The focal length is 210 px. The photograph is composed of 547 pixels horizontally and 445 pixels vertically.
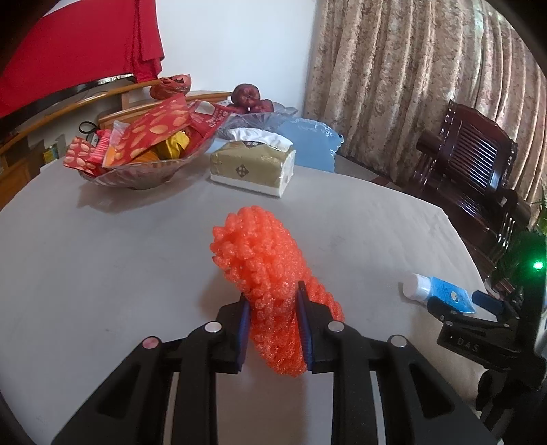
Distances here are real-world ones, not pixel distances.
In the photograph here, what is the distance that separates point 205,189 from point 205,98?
3.508 ft

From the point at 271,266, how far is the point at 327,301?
57 mm

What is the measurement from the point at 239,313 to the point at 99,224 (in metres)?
0.28

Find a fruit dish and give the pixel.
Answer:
(274, 111)

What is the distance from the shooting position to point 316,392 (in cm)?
12.3

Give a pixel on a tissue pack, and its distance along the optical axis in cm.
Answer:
[252,167], 29.0 cm

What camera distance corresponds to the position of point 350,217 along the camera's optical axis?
0.29 meters

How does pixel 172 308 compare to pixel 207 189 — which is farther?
pixel 207 189

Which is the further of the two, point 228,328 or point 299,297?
point 299,297

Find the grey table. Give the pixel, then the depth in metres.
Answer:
[102, 260], 0.185 metres

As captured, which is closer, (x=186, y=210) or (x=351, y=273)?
(x=351, y=273)

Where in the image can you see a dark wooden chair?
(472, 156)

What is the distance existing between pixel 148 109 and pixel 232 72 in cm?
94.7

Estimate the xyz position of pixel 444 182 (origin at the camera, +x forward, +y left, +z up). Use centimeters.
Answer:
(104.1, -115.7, 34.4)

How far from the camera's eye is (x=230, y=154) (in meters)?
0.29

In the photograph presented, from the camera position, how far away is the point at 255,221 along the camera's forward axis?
114mm

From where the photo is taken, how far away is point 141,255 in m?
0.20

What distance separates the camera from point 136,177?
0.23m

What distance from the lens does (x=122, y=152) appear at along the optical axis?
0.23 metres

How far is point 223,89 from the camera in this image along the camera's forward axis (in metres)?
1.43

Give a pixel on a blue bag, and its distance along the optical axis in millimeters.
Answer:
(314, 143), 591 millimeters

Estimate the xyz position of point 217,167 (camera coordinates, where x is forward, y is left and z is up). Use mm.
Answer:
(305, 87, 101)
